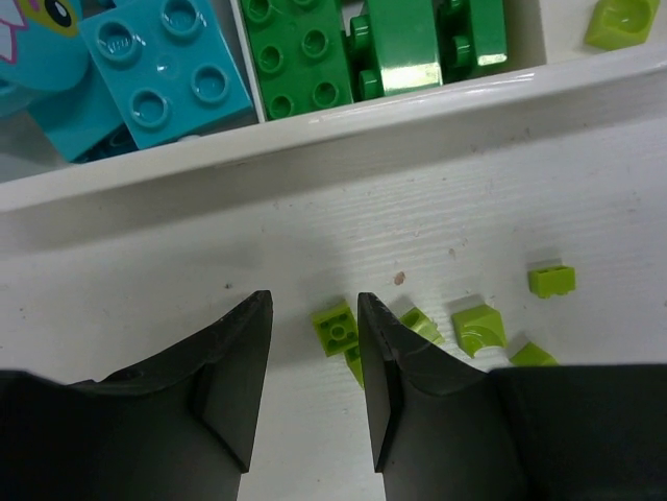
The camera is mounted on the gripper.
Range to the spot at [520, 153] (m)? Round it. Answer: I'd say 0.17 metres.
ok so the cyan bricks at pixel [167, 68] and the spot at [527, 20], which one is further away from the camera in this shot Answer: The more distant is the spot at [527, 20].
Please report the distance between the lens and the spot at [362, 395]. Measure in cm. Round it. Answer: Its depth is about 18 centimetres.
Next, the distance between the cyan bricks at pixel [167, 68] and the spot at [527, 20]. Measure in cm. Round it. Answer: They're about 10 centimetres apart.
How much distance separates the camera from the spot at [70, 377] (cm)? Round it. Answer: It's roughly 16 centimetres from the lens.
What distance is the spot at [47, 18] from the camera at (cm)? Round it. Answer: 10 centimetres.
